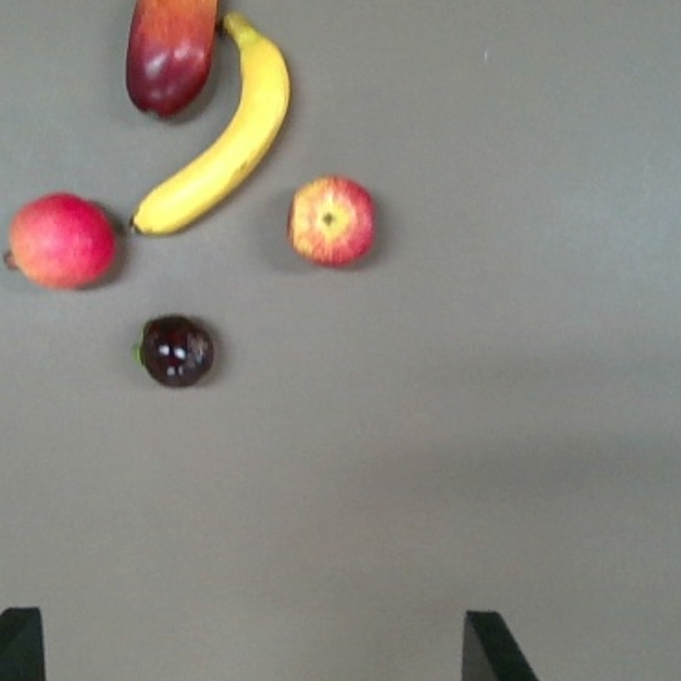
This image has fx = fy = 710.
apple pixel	[333, 221]
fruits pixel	[177, 353]
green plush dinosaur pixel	no green plush dinosaur in view
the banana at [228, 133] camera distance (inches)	22.0
